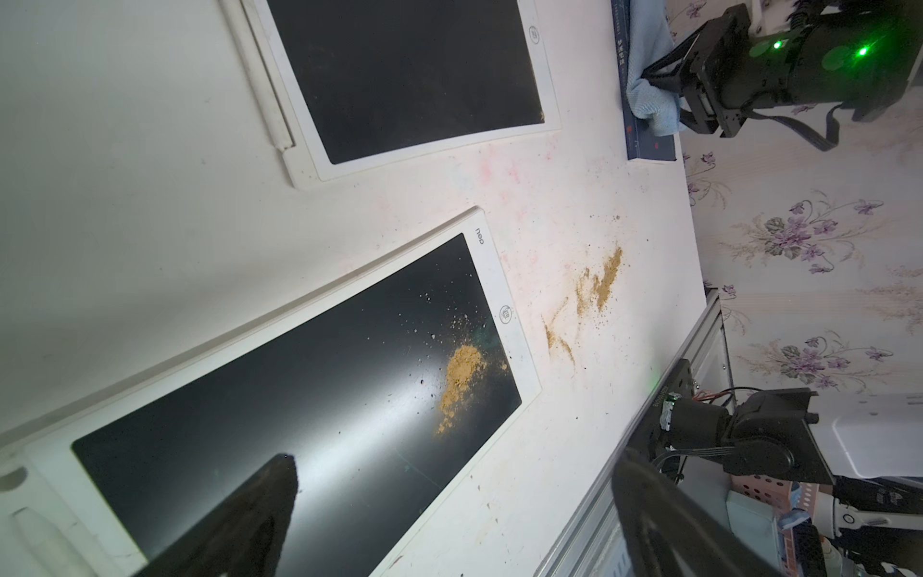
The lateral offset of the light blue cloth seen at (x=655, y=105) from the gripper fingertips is 23.4 centimeters to the right.
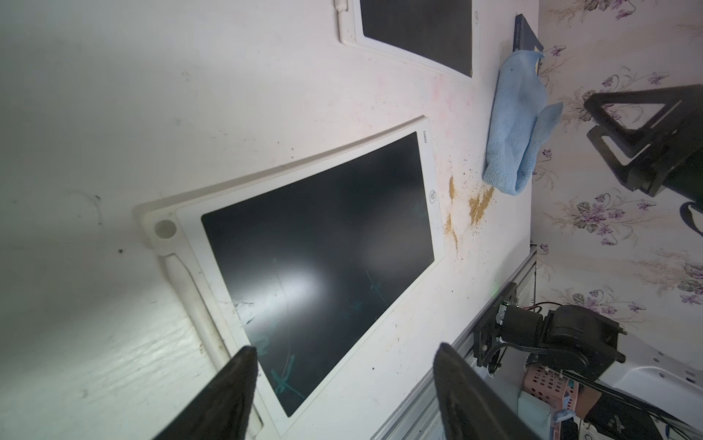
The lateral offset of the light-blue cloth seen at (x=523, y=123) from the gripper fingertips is 27.7 centimeters to the right.
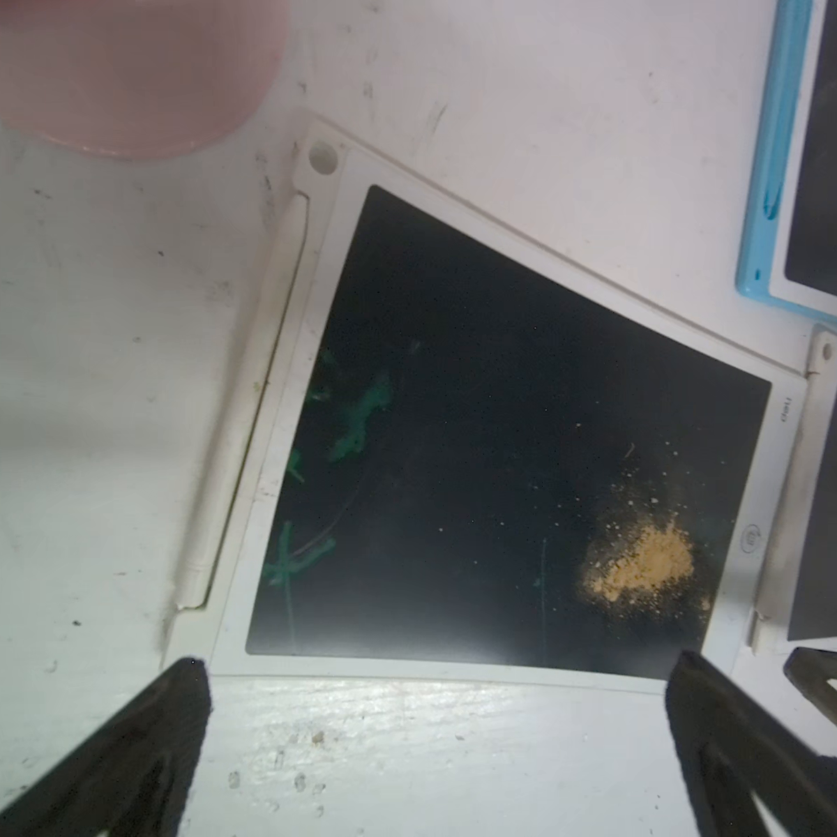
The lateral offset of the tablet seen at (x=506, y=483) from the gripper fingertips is 2.5 centimeters to the right.
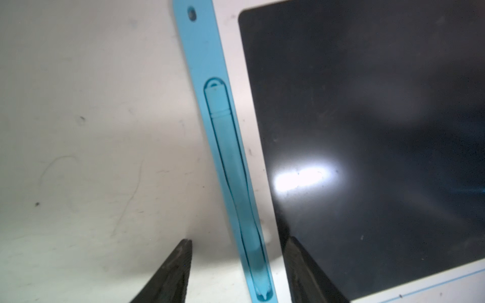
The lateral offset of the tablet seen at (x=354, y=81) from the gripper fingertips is 5.6 centimeters to the right.
